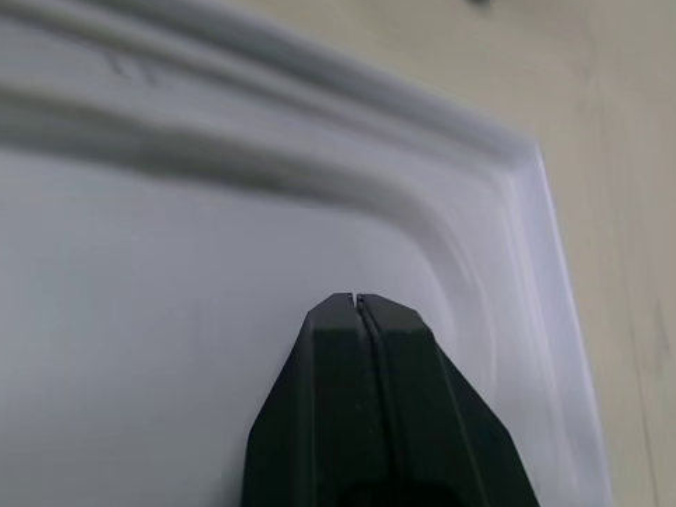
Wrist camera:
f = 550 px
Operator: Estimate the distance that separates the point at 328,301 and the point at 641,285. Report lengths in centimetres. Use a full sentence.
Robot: The Euclidean distance from the point at 328,301 to the point at 641,285 measures 20.4 cm.
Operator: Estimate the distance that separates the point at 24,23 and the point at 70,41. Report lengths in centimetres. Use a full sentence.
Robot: The Euclidean distance from the point at 24,23 to the point at 70,41 measures 0.6 cm.
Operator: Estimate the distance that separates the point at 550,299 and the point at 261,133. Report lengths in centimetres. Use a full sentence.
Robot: The Euclidean distance from the point at 550,299 to the point at 261,133 measures 10.0 cm.
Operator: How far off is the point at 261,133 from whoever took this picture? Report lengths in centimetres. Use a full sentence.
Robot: In this image, the depth of the point at 261,133 is roughly 9.9 cm.
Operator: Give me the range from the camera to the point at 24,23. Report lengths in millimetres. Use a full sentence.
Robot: Measured from the camera, the point at 24,23 is 76 mm away.
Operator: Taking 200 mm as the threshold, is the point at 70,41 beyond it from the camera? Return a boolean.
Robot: False
